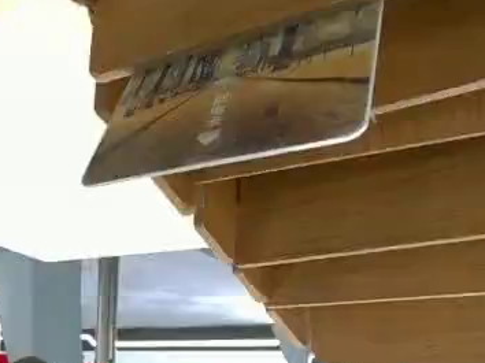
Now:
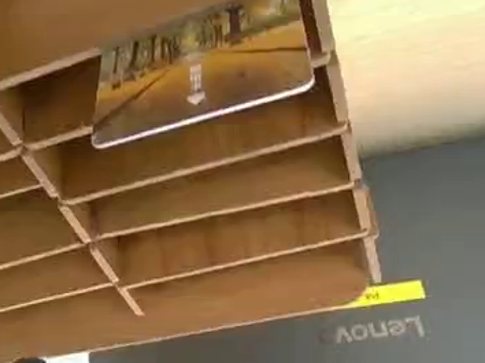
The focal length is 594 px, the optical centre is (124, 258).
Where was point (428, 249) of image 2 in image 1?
out of view
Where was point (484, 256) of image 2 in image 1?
out of view
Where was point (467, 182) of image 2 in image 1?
out of view
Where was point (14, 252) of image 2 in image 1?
[459, 223]
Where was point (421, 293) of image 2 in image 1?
out of view
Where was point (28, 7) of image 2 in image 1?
out of view
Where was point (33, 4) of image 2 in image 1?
out of view
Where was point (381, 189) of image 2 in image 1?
out of view
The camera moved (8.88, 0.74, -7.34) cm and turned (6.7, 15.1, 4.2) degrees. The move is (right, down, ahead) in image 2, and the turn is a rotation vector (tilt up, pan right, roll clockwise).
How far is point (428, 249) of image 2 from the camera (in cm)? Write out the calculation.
In image 1: out of view, so can't triangulate
Depth ≈ 36.3 cm
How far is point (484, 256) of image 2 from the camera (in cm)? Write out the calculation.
In image 1: out of view, so can't triangulate
Depth ≈ 35.0 cm
